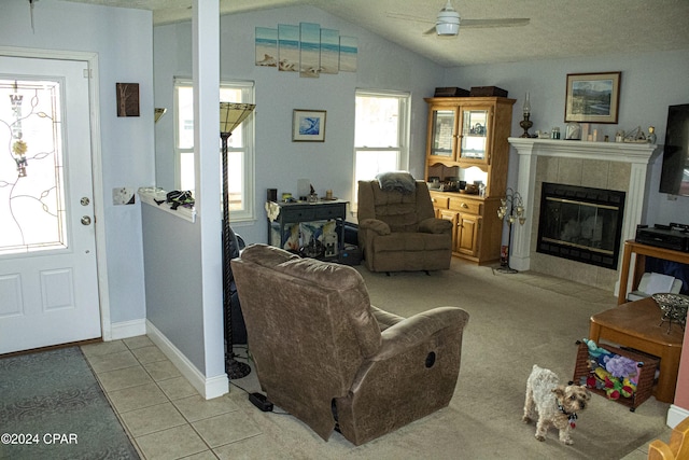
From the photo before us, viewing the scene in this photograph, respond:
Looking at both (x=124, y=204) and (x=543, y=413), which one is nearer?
(x=543, y=413)

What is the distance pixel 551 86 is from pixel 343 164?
2558 millimetres

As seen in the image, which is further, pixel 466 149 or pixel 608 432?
pixel 466 149

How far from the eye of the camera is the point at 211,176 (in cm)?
326

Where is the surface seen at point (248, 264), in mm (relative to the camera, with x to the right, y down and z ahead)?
(-507, 181, 3027)

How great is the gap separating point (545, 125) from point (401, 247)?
221 centimetres

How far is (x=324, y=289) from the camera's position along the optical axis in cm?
261

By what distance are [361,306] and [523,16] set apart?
12.9 ft

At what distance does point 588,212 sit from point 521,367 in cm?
280

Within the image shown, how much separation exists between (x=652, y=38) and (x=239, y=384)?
4.71 meters

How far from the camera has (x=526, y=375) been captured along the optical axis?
392 centimetres

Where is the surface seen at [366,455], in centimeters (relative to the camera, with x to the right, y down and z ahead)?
(11, 114, 292)

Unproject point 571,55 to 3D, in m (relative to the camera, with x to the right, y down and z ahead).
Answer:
(2.44, -1.88, 6.20)

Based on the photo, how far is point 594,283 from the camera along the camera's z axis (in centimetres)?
615

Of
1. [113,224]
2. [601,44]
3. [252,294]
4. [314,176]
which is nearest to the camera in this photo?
[252,294]

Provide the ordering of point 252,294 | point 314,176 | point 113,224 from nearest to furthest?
point 252,294, point 113,224, point 314,176

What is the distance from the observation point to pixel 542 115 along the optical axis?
21.8 ft

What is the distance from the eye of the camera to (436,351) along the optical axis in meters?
3.11

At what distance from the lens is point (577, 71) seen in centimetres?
623

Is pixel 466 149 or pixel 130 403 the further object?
pixel 466 149

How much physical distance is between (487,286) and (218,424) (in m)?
3.68

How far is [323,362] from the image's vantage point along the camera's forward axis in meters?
2.80

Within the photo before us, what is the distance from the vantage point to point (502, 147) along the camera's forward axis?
273 inches
